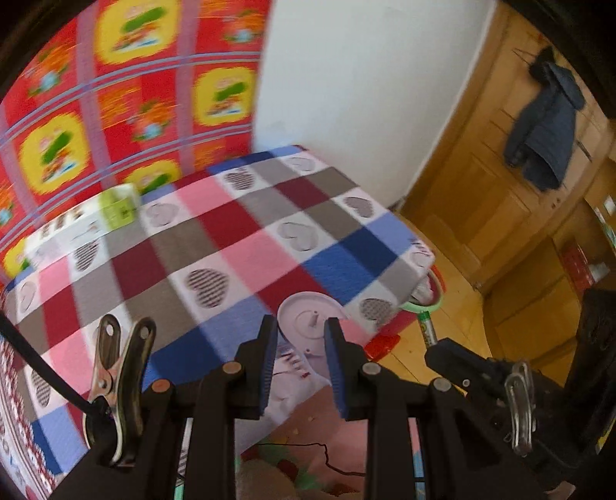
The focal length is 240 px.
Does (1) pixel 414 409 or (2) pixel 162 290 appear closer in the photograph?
(1) pixel 414 409

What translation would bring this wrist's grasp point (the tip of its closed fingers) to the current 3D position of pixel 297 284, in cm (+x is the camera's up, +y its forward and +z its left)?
(0.9, 16.2, 0.1)

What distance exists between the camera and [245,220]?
13.31 inches

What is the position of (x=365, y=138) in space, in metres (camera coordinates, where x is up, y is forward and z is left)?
(0.419, 0.692, -0.226)

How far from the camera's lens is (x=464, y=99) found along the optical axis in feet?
2.930

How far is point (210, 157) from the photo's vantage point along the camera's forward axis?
0.389 m

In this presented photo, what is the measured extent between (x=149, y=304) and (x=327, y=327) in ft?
0.759

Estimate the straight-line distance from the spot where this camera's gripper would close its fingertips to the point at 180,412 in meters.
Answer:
0.081

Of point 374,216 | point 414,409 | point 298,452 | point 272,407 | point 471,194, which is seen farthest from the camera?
point 471,194

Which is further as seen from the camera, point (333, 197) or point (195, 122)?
point (333, 197)

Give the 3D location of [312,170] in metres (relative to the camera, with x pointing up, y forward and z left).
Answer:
(0.186, 0.450, -0.029)

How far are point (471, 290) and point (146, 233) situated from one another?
1895 millimetres

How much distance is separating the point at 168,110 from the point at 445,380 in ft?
1.379

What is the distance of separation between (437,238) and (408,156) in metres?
0.752

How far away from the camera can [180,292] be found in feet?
0.839

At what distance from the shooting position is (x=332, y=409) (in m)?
0.848

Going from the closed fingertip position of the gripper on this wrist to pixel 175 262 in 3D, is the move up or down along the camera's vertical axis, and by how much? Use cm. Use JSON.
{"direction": "up", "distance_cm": 3.6}

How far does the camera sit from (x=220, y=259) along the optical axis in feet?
0.961

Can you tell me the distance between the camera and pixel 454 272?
1.473 m

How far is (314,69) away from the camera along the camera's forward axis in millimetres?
366

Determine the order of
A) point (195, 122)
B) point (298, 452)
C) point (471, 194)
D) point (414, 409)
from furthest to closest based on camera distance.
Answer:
point (471, 194) → point (298, 452) → point (195, 122) → point (414, 409)

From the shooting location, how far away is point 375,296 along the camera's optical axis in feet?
0.987

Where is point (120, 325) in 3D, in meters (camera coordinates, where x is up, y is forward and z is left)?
(-0.073, 0.214, 0.210)

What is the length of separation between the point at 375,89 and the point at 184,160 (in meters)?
0.556

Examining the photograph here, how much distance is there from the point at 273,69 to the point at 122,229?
1.229ft

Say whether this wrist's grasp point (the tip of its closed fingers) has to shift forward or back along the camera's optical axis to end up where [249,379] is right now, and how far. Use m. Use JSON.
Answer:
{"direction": "back", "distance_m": 0.056}

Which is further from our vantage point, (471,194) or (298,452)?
(471,194)
